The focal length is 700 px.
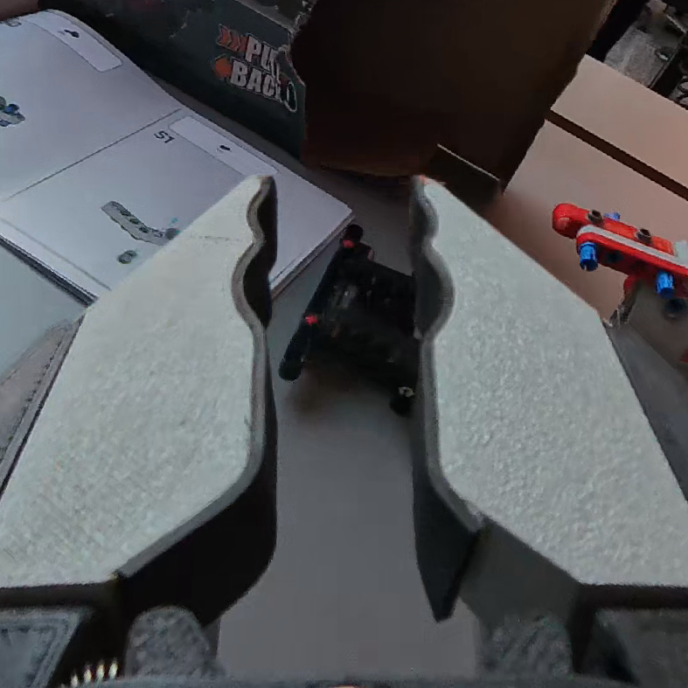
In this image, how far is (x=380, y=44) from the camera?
0.326m

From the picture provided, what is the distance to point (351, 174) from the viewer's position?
1.145 ft

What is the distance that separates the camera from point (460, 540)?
0.242ft

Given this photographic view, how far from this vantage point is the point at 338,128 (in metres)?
0.359

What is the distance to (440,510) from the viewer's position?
7.5 cm

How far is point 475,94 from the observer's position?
35.5 cm

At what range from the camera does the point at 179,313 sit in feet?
0.317

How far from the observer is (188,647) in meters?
0.062
